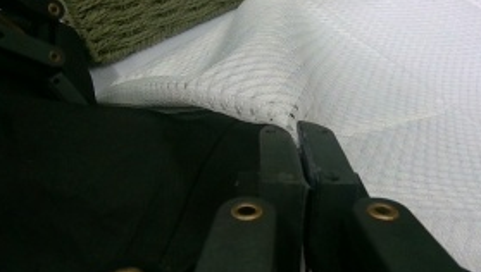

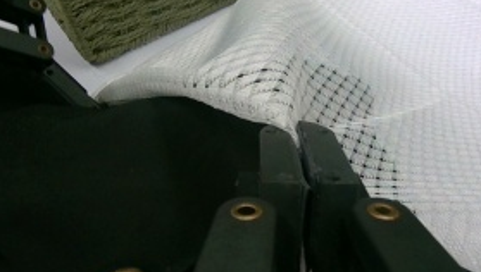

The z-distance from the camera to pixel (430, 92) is 26.8 cm.
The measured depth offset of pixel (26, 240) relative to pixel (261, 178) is 6.6 cm.
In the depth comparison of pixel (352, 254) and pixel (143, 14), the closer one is pixel (352, 254).
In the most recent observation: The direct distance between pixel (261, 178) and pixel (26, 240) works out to 11.4 cm.
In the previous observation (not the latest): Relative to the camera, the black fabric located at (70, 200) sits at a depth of 16.8 cm.
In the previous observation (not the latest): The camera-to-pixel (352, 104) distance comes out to 26.4 cm.
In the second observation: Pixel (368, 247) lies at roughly 6.6 cm from the camera.
